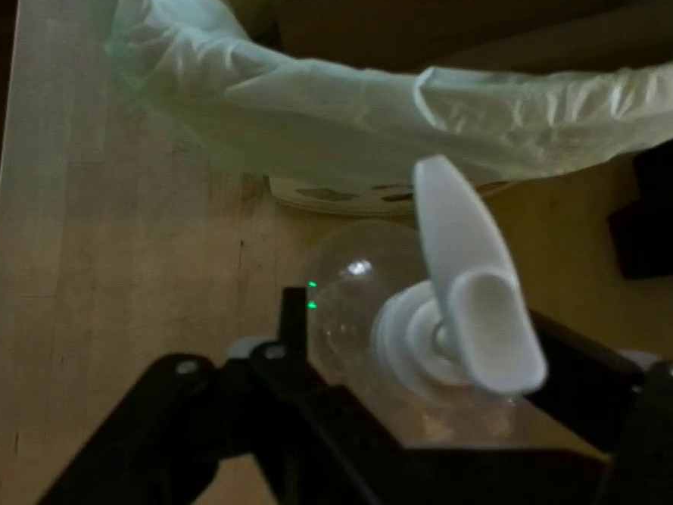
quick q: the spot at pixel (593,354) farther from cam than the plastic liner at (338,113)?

No.

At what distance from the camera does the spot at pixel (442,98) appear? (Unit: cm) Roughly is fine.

It's 17 cm away.

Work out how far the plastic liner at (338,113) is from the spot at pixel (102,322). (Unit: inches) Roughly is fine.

It comes to 10 in.

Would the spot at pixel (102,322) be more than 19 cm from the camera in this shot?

Yes.

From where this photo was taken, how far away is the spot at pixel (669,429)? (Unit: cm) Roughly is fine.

About 10 cm.

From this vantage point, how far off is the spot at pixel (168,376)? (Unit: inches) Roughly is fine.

Estimated at 4 in.

